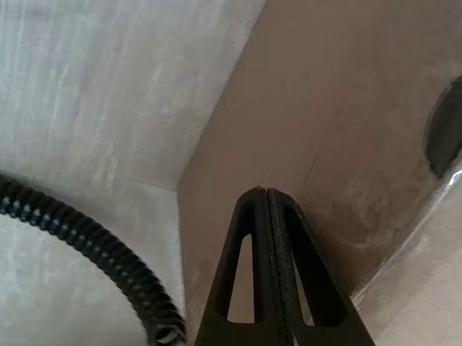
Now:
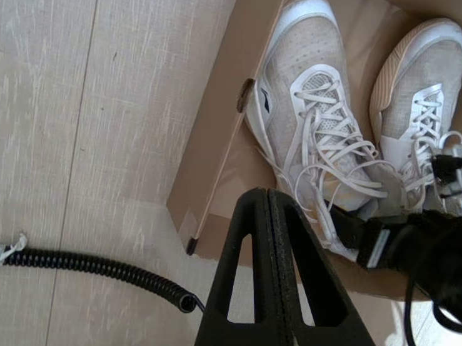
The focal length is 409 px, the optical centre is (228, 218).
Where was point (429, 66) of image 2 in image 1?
out of view
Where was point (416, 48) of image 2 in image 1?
out of view
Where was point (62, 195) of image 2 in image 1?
out of view
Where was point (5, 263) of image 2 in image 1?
out of view
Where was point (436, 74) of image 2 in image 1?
out of view
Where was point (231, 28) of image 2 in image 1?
out of view
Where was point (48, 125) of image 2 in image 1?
out of view
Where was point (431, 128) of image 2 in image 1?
out of view
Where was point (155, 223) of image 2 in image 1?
[140, 141]
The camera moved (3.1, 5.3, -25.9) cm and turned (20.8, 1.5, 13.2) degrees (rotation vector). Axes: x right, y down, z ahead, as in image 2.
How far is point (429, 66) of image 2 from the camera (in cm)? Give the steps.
Match in image 1: out of view, so can't triangulate
Depth ≈ 44.8 cm
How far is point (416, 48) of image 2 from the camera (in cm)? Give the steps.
Match in image 1: out of view, so can't triangulate
Depth ≈ 44.5 cm
